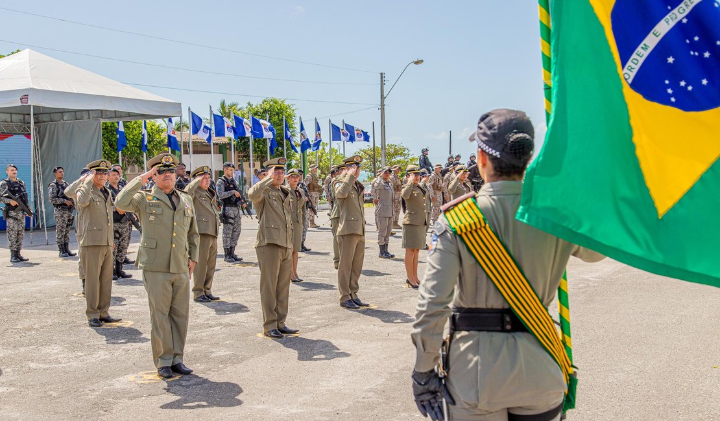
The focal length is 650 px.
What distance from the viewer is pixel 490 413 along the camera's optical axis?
2678 mm

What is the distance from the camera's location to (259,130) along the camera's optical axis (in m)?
31.5

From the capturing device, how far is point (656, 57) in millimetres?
2684

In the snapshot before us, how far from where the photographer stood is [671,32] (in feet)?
8.80

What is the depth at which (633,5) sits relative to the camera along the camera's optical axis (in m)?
2.70

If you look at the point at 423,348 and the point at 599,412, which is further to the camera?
the point at 599,412

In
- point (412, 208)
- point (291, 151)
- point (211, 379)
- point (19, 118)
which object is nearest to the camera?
point (211, 379)

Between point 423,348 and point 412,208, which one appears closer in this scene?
point 423,348

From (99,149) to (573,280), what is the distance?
737 inches

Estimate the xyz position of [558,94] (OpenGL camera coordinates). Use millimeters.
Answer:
(800, 470, -2619)

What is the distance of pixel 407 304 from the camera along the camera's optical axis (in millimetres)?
9227

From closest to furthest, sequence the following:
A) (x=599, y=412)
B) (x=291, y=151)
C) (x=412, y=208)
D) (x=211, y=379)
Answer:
(x=599, y=412), (x=211, y=379), (x=412, y=208), (x=291, y=151)

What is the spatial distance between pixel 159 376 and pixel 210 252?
4.34 metres

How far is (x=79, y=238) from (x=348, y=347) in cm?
427

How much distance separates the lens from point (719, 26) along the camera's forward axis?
2639 millimetres

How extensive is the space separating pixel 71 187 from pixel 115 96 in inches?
453

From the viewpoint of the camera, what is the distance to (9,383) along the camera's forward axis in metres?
5.98

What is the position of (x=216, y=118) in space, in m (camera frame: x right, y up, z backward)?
(-6.59, 4.21, -29.78)

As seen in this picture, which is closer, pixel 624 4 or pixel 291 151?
pixel 624 4

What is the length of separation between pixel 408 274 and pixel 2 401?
6401mm

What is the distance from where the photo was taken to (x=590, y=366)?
600 cm

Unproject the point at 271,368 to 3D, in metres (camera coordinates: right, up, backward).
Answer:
(-0.87, -1.55, -6.34)

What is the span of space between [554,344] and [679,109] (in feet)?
3.58
